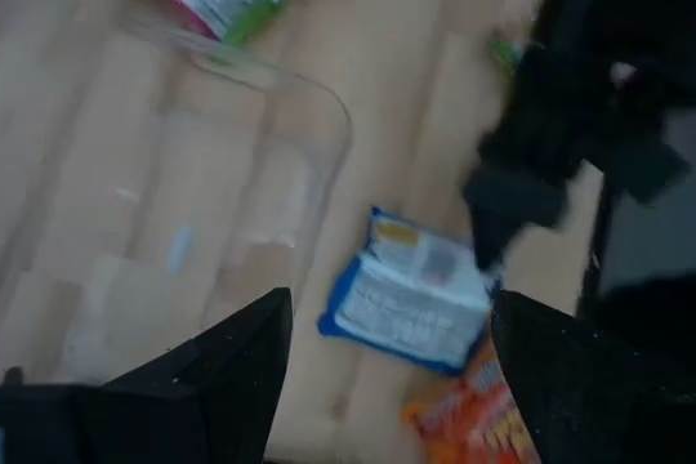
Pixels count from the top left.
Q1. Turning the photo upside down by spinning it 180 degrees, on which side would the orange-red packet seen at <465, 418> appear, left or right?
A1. Left

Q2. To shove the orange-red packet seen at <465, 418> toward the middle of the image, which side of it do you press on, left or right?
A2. Right

